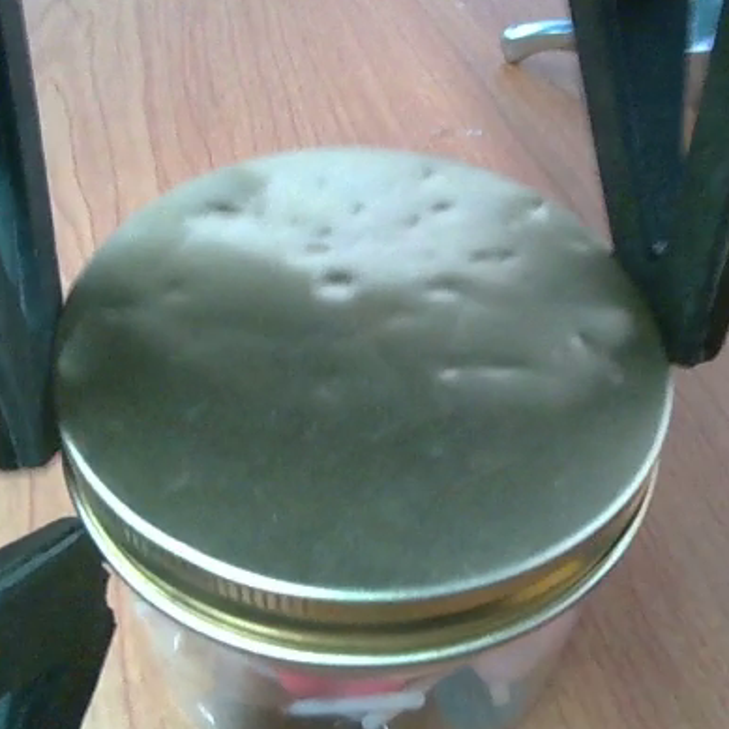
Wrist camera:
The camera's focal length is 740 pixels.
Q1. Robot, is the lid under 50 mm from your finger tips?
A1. Yes

